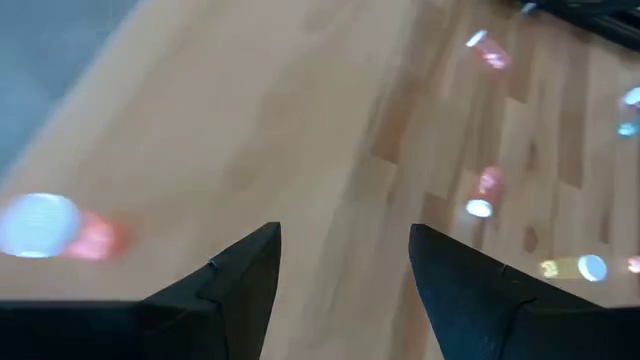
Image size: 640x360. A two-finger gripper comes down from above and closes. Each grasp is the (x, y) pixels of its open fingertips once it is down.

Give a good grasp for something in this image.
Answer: [[456, 195], [498, 219]]

